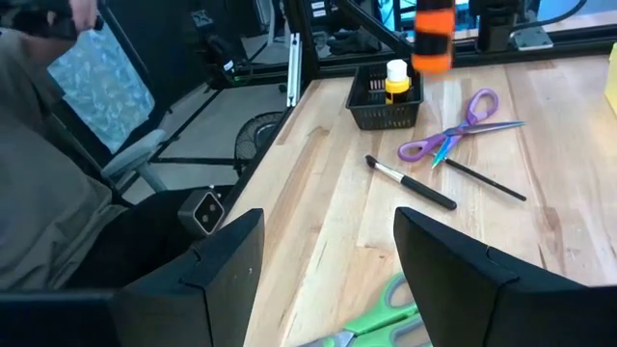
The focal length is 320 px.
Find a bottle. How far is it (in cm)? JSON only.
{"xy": [397, 80], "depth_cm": 44.3}
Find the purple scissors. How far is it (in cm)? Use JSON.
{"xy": [440, 139], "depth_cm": 43.3}
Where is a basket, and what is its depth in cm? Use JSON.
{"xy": [378, 116], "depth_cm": 47.5}
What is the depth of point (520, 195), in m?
0.336
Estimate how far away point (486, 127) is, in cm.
43.6
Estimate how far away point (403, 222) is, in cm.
11.0
